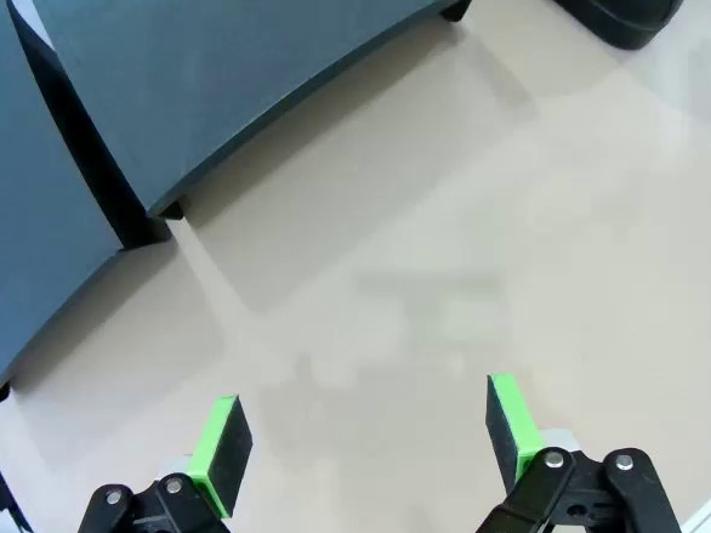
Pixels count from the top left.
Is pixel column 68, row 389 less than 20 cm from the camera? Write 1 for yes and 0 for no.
0

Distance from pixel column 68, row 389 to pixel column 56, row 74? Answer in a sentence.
The distance is about 23.1 cm.

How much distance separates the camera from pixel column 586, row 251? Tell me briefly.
Roughly 23.1 cm.

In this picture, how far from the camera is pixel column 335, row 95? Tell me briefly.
About 26.6 cm from the camera.

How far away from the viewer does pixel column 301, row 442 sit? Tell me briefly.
24.6 cm from the camera.

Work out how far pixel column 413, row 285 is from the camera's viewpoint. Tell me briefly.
24.5 cm from the camera.

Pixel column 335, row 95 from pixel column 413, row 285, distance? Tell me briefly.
12.9 cm

